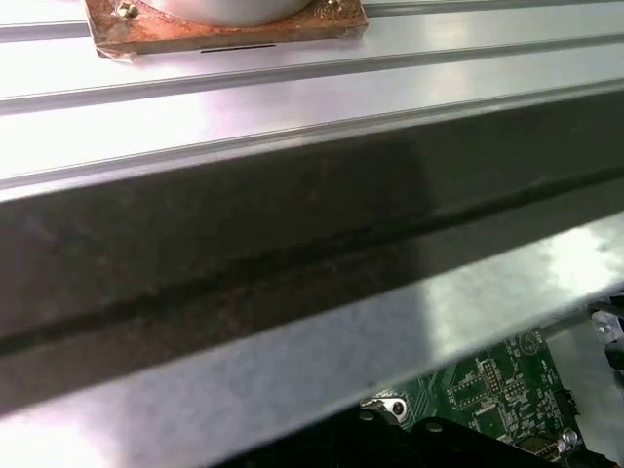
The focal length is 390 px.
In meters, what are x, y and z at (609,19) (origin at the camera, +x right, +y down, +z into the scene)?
(0.245, -0.179, 0.314)

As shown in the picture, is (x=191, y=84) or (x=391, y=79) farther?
(x=391, y=79)

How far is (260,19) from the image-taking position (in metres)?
0.22

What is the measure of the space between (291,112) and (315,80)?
0.03 m

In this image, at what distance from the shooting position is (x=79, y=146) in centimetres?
18.8

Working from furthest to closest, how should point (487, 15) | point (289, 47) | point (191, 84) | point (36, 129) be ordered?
1. point (487, 15)
2. point (289, 47)
3. point (191, 84)
4. point (36, 129)

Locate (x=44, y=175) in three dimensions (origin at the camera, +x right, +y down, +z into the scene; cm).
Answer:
(-12.6, -3.0, 18.1)

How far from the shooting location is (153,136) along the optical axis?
199mm

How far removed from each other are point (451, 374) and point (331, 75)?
183mm

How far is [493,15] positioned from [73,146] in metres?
0.29

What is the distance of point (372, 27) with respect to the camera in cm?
25.2

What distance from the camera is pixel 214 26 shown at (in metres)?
0.21

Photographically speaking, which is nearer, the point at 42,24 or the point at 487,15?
the point at 42,24

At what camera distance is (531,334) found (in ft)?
0.68

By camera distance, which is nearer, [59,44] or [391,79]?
[59,44]

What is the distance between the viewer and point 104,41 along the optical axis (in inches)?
7.68

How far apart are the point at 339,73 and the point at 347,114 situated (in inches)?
1.11

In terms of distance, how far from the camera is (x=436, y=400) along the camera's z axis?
185 millimetres

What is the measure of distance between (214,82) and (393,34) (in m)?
0.12

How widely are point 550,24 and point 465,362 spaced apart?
0.27 meters

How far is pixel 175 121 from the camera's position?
0.671 feet

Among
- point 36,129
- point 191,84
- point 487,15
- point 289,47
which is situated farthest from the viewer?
point 487,15

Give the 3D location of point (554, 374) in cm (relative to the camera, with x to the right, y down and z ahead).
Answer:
(13.2, 7.4, 20.6)
